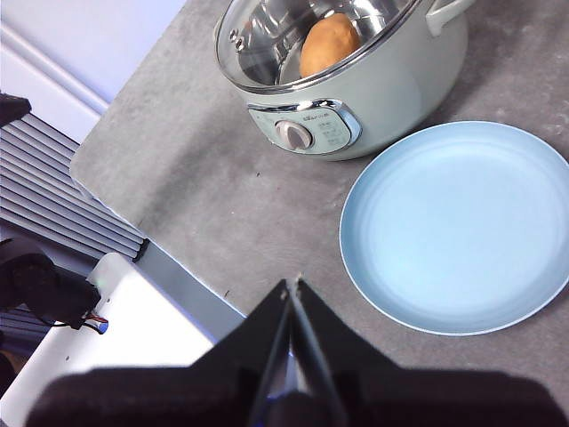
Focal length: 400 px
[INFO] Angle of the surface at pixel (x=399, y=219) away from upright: 90°
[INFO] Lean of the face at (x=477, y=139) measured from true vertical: 45°
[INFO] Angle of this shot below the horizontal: 49°
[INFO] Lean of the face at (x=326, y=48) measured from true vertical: 73°
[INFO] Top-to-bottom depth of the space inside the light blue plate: 1.9 centimeters
